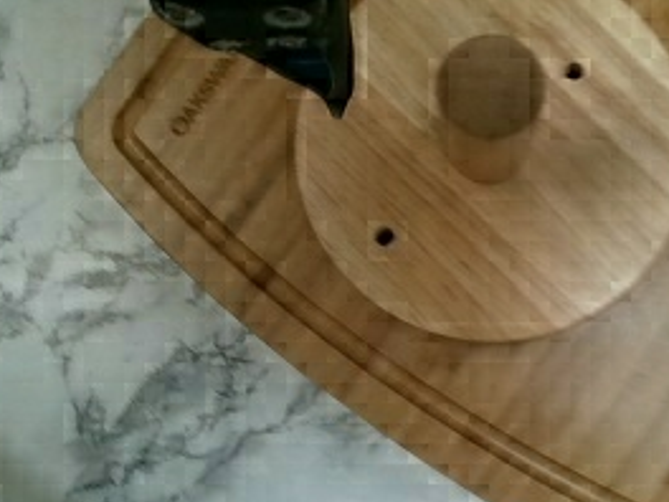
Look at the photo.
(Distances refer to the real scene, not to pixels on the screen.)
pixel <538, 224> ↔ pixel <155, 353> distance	17 cm.
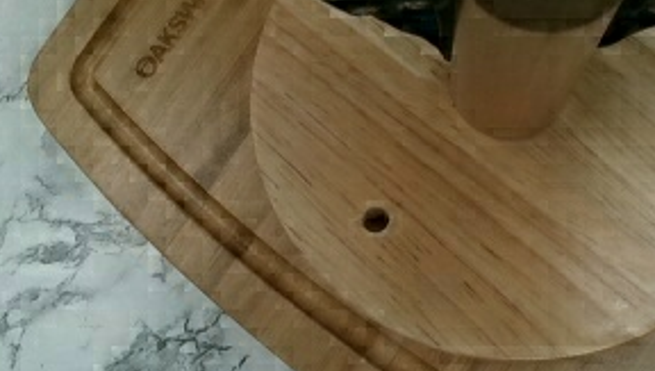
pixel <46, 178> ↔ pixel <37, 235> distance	2 cm.
